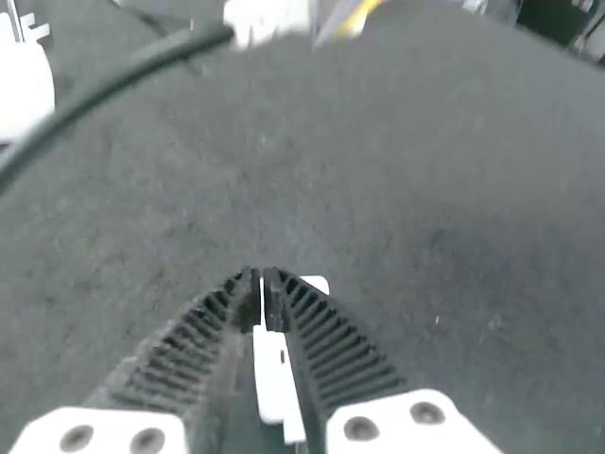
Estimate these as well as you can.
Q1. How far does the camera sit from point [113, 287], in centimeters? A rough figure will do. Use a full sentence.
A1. The camera is separated from point [113, 287] by 18 cm.

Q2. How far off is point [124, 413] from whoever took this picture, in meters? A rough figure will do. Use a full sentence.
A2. The depth of point [124, 413] is 0.07 m.

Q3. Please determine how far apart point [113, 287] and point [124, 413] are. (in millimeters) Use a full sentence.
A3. A string stretched from point [113, 287] to point [124, 413] would measure 116 mm.

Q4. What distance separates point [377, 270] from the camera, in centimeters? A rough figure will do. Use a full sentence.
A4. Relative to the camera, point [377, 270] sits at a depth of 20 cm.

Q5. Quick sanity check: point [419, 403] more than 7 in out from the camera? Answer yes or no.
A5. no

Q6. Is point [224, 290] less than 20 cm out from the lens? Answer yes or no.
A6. yes

